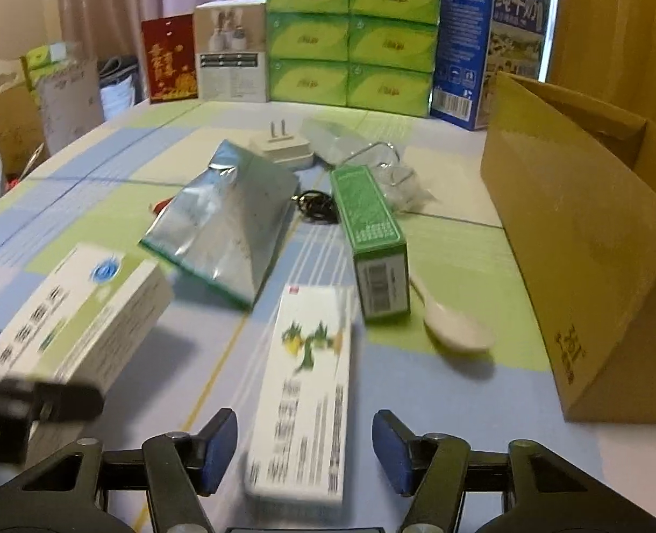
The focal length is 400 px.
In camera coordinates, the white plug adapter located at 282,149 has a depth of 16.0 in.
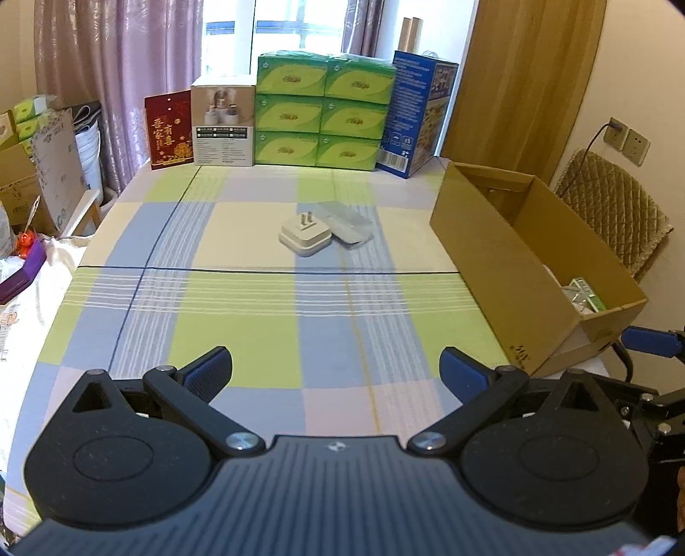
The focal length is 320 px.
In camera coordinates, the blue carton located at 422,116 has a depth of 23.1 in.
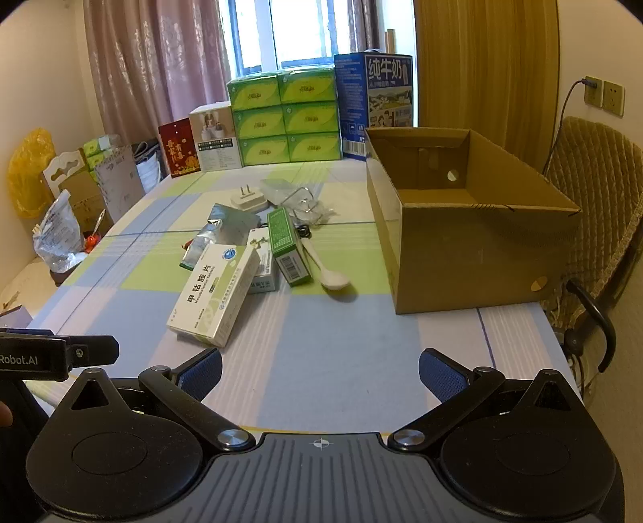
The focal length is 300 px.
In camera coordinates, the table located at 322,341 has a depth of 12.1 in.
